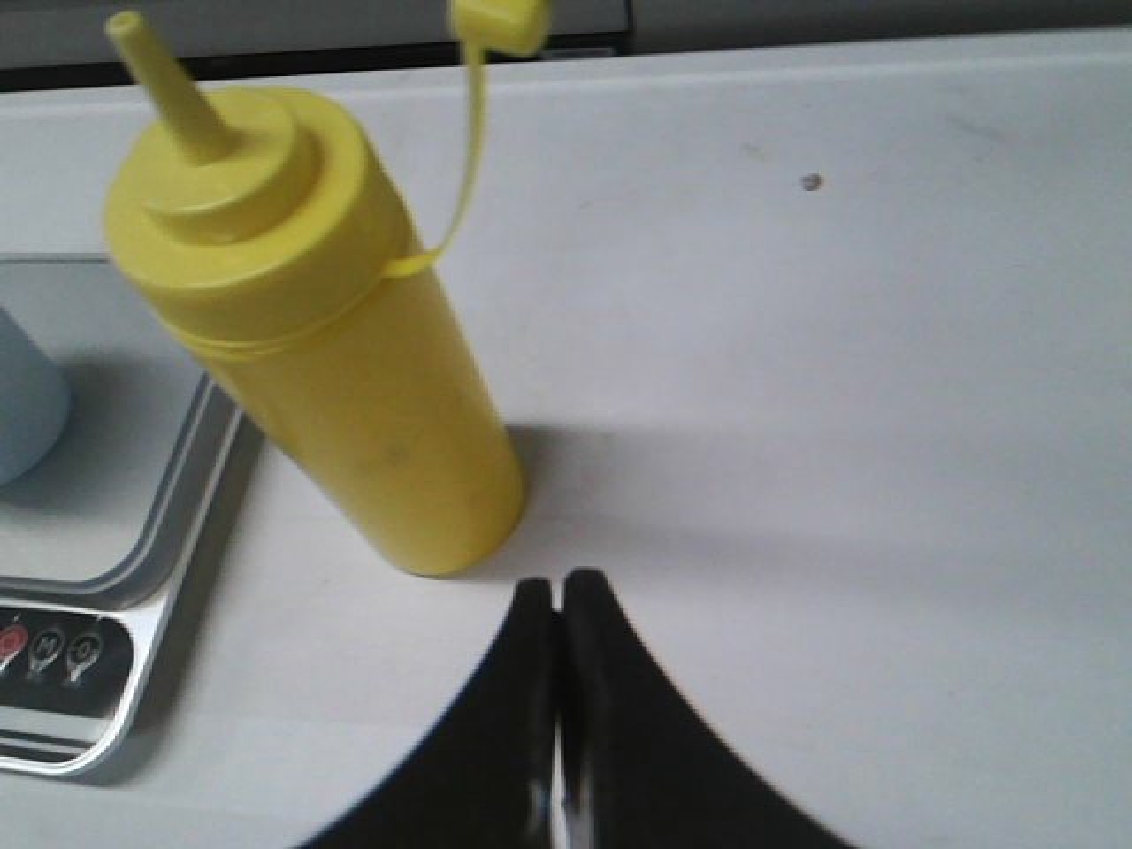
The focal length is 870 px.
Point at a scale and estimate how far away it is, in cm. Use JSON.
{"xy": [99, 526], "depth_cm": 29.9}
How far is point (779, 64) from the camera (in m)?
0.420
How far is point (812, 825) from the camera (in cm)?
6.3
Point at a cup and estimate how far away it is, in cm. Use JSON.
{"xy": [32, 388], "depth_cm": 30.2}
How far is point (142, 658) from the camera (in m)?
0.287
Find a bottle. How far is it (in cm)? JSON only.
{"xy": [257, 221], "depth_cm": 17.3}
